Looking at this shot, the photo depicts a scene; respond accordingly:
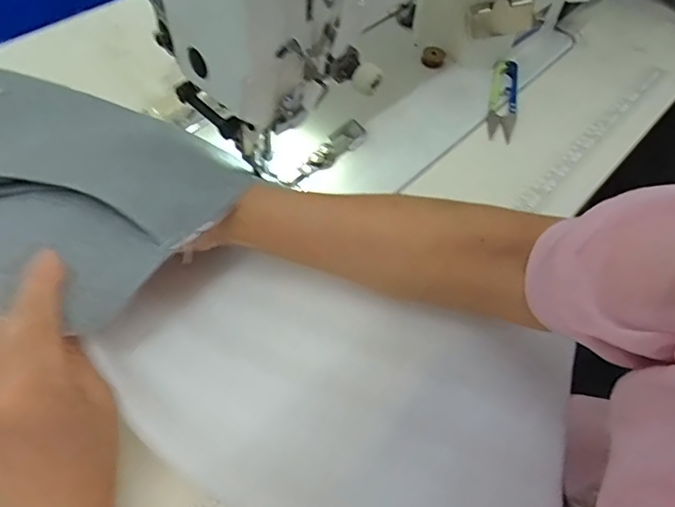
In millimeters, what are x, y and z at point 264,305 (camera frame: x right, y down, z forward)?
(-48, 34, 327)

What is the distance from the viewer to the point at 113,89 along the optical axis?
48.7 cm

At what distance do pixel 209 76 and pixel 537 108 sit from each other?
33.2 cm

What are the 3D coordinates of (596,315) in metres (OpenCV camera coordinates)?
(0.127, 0.030, 0.243)

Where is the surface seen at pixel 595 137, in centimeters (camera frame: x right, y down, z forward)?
(24.8, -11.1, 47.7)

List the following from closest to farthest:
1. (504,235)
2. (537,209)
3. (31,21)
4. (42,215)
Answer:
(42,215) → (504,235) → (537,209) → (31,21)

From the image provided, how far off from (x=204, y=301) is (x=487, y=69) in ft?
1.29

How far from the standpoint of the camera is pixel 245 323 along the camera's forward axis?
0.32 m

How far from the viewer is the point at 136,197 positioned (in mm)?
267

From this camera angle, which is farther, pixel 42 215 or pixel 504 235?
pixel 504 235

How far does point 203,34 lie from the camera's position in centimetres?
28.5

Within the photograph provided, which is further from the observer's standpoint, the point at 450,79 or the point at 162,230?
the point at 450,79

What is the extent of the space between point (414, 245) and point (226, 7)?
0.17 m

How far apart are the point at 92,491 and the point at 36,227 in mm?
130

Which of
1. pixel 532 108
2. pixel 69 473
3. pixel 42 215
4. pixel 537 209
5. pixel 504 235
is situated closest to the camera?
pixel 69 473

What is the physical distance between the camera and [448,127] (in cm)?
47.5

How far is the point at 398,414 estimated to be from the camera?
30.0 centimetres

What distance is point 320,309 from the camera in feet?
1.09

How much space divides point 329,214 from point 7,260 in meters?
0.17

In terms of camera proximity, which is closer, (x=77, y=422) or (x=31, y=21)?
(x=77, y=422)

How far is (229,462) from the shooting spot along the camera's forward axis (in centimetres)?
25.2

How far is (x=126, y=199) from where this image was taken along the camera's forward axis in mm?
262

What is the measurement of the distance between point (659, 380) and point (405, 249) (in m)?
0.15
